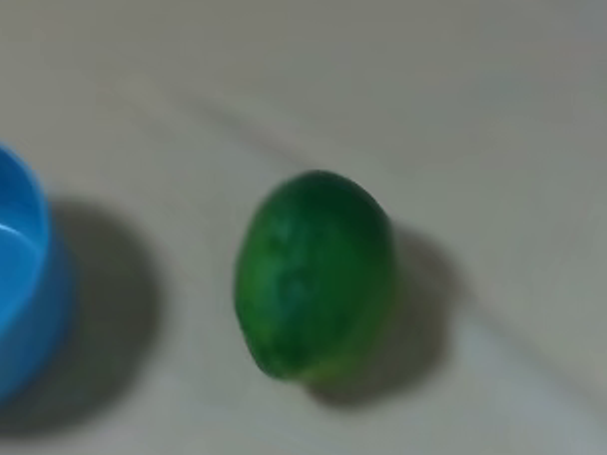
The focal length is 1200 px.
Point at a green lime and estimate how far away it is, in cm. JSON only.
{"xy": [314, 276], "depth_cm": 43.2}
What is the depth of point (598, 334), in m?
0.472
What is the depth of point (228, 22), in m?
0.577
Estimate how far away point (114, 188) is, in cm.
53.7
